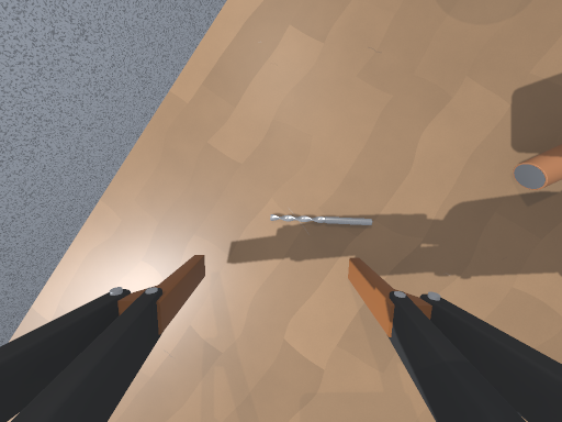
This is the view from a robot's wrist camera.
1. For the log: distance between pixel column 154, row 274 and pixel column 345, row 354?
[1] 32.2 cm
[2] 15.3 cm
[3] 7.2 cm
2
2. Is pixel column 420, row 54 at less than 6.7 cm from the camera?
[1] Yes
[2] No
2
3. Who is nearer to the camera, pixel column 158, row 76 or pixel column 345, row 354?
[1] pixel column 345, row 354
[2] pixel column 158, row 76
1
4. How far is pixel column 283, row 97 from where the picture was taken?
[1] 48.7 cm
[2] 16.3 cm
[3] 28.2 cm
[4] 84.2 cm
2
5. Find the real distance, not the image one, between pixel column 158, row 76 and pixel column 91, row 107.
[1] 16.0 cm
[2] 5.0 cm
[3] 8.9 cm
1
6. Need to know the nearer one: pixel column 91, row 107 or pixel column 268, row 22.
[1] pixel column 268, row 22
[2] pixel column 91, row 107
1
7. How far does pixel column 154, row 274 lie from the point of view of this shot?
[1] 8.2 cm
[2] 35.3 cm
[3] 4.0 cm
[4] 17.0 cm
4
